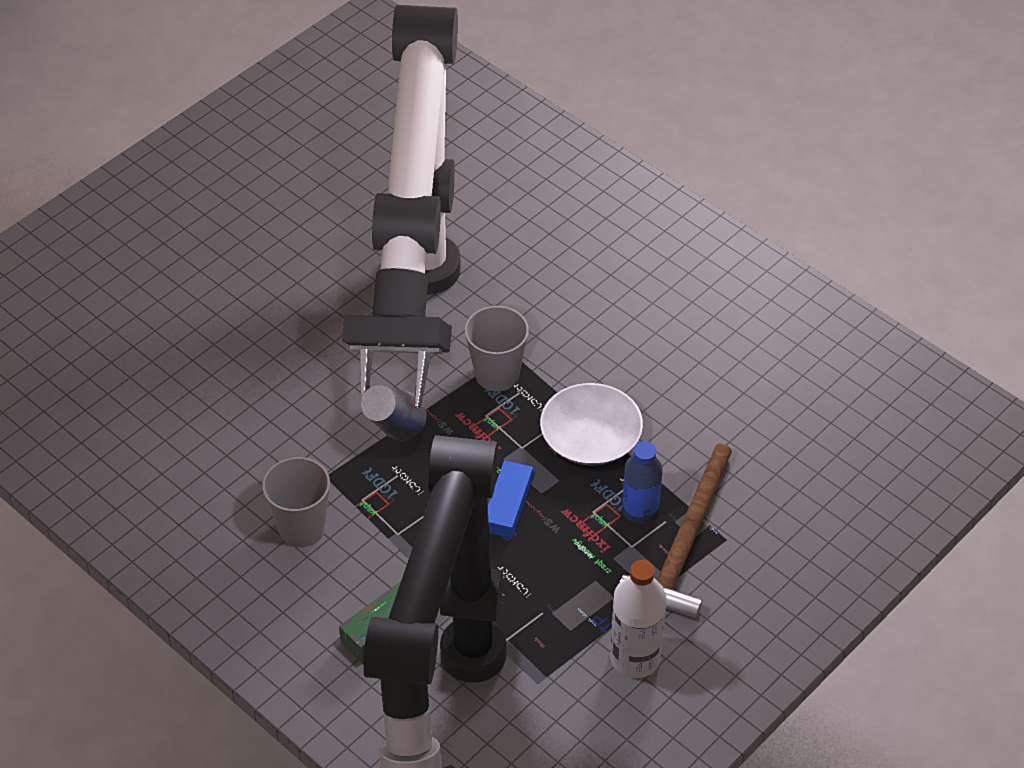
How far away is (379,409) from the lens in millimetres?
2786

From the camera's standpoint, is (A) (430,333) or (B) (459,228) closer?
(A) (430,333)

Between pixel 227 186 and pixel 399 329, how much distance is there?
0.637 meters

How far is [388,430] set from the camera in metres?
2.833

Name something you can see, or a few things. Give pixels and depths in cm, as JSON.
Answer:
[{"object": "hammer", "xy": [690, 533], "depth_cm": 287.7}, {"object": "cup", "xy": [496, 346], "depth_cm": 308.8}]

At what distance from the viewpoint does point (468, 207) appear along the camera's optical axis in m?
3.305

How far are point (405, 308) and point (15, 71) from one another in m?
2.103

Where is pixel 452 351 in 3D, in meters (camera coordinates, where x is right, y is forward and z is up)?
(-0.088, 3.117, 0.048)

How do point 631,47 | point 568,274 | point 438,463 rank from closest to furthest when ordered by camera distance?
point 438,463 → point 568,274 → point 631,47

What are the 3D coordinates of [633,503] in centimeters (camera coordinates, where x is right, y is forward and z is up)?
(16.6, 288.6, -16.3)

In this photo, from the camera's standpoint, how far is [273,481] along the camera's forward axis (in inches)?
112.68

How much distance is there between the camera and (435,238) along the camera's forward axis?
9.382 feet

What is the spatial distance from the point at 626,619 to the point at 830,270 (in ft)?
5.685

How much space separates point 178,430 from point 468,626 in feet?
1.951

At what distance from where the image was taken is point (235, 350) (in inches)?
122.77

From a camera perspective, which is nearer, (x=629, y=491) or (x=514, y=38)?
(x=629, y=491)

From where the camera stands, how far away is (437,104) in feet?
9.595

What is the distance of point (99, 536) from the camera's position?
290.5 centimetres
